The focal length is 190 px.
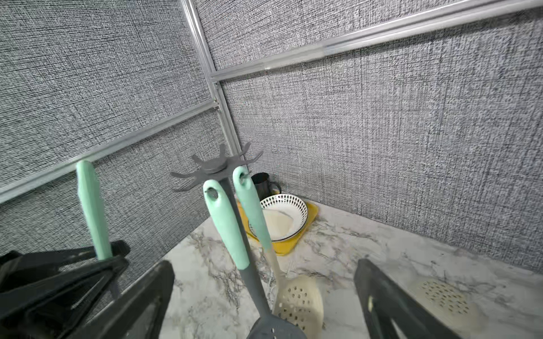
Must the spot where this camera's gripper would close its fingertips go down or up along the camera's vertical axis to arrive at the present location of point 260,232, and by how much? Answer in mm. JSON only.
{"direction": "down", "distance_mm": 23}

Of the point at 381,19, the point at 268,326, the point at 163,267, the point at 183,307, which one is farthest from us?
the point at 183,307

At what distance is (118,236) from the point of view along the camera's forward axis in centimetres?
64.4

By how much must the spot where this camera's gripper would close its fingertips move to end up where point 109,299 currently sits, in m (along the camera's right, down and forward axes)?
(-0.168, 0.085, 0.109)

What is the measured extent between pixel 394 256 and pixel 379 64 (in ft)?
1.46

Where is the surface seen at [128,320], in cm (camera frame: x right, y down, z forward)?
(-4.8, 5.1, 6.6)

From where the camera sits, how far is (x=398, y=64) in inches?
15.79

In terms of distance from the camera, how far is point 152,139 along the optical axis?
0.68m

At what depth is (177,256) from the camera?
680mm

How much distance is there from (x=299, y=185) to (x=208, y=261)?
422 millimetres

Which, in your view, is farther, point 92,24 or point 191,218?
point 191,218

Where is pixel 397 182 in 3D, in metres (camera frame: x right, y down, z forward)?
(0.356, 0.045, 0.508)

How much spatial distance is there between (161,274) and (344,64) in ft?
1.75

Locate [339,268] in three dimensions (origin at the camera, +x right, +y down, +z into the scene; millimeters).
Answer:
(198, 257, 501)

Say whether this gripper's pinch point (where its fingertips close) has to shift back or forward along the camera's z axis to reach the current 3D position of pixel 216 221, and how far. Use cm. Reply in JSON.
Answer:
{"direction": "forward", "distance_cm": 8.8}

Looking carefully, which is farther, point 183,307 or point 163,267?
point 183,307

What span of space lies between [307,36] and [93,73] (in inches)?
24.12

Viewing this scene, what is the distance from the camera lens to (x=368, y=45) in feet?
1.26

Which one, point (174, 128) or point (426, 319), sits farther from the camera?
point (174, 128)

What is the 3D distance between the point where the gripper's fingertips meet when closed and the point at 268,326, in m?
0.25

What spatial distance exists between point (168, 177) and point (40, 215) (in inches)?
13.17

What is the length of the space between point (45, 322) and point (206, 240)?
0.57 meters

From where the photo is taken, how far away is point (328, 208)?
68.2 centimetres

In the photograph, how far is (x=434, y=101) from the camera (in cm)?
38.6

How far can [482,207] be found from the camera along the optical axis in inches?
16.11

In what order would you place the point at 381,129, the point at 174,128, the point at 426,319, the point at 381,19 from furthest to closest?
the point at 174,128
the point at 381,129
the point at 381,19
the point at 426,319

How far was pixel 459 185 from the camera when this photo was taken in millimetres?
419
